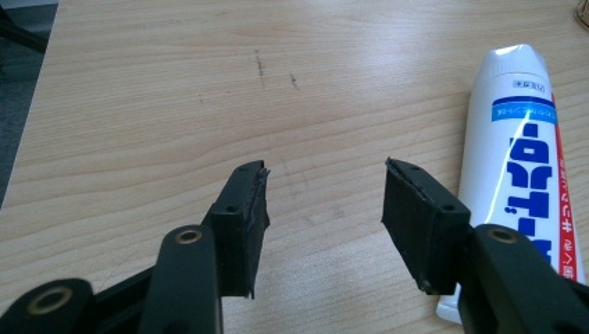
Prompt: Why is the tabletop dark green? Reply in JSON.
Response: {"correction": "The tabletop isn't dark green; it is light brown with a wood grain."}

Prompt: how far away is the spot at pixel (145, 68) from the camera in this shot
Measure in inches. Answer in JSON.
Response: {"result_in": 8}

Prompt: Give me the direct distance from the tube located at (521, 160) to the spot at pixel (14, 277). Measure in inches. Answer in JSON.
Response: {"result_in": 10}

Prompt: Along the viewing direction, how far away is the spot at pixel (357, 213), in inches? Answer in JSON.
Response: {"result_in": 6}

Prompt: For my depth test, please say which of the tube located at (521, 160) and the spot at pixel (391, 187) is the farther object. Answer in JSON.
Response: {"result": "tube located at (521, 160)"}

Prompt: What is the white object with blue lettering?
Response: It is a tube, probably of toothpaste.

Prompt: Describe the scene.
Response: Two black gripper fingers reach over a light wood-grain tabletop. A white tube with blue Japanese lettering and a red stripe lies on the right. A small part of another object shows in the top right corner.

